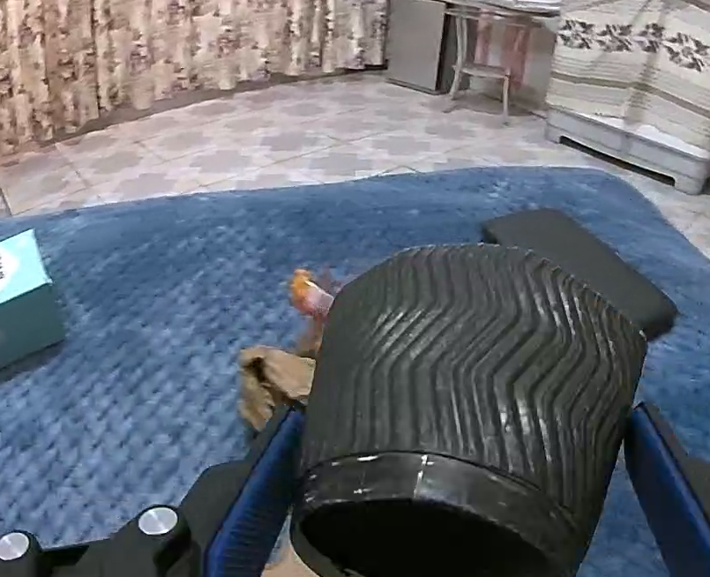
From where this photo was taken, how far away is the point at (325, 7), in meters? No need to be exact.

2.62 meters

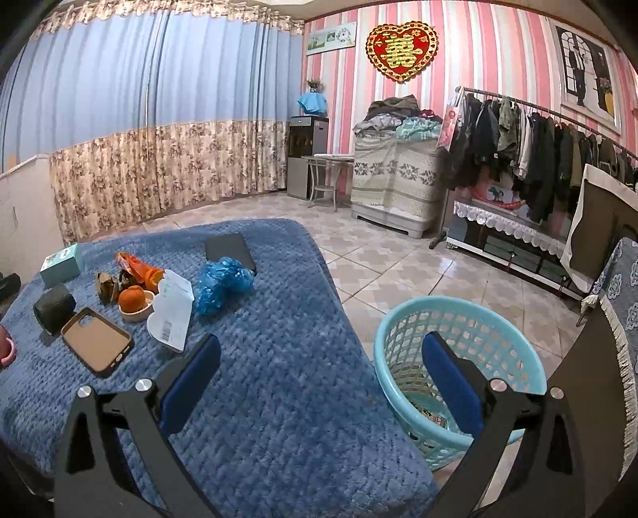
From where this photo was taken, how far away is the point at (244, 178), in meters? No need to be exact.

2.76 meters

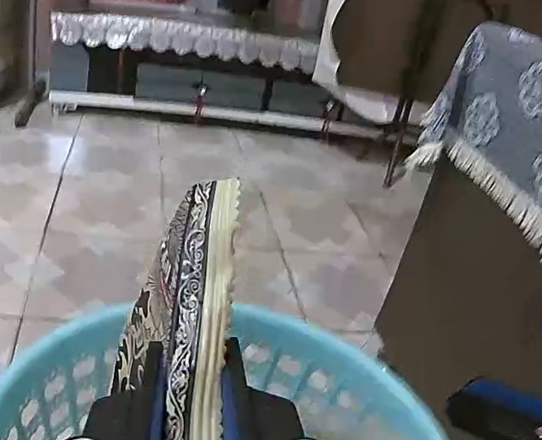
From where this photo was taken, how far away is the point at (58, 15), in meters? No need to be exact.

1.63 meters

